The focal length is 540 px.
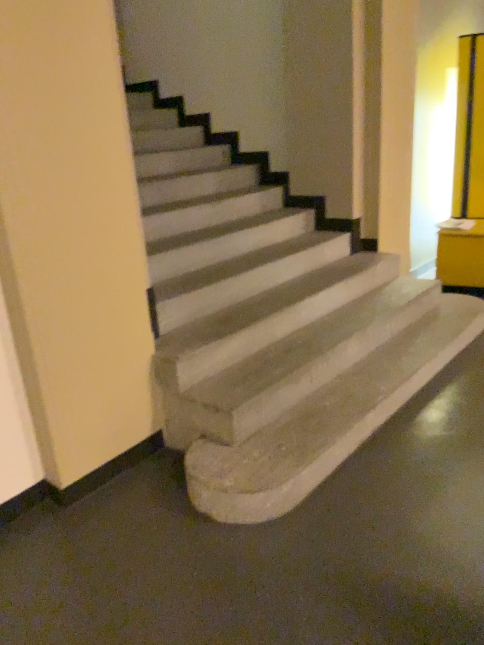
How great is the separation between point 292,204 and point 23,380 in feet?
8.29

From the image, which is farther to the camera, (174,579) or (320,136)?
(320,136)

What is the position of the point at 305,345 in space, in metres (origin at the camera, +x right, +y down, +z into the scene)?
(0.33, 0.15, 2.81)

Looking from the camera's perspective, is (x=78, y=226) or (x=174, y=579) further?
(x=78, y=226)

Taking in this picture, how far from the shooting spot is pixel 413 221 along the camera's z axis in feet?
14.3

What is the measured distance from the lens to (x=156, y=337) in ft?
8.22

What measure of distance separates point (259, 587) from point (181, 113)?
3.95 metres

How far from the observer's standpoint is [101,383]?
223 centimetres

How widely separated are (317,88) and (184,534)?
116 inches

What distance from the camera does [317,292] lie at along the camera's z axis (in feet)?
10.7

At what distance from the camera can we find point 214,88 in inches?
172

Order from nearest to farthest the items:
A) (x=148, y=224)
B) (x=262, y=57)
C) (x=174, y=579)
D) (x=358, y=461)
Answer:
(x=174, y=579) < (x=358, y=461) < (x=148, y=224) < (x=262, y=57)

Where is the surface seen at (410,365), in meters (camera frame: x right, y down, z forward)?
(0.90, 0.27, 2.88)

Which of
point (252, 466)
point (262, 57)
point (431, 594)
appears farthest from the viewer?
point (262, 57)

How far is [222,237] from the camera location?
351 centimetres

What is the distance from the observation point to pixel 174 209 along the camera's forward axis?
367 centimetres

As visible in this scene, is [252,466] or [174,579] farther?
[252,466]

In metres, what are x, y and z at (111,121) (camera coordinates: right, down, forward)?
(-0.51, -0.76, 2.12)

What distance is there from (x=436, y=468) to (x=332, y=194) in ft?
7.32

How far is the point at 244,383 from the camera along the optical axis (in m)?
2.45

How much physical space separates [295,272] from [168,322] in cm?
106

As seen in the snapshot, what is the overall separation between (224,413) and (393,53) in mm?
3060

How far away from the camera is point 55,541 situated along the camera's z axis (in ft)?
6.57
